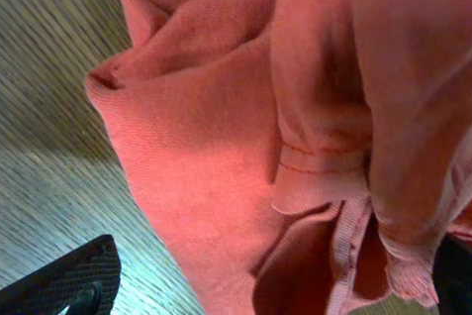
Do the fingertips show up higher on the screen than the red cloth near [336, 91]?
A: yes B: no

B

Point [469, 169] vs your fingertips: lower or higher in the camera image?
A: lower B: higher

B

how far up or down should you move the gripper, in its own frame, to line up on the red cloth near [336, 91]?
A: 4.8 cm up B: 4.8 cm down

A

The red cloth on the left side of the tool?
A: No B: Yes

A

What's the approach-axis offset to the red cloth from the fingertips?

0.5 cm

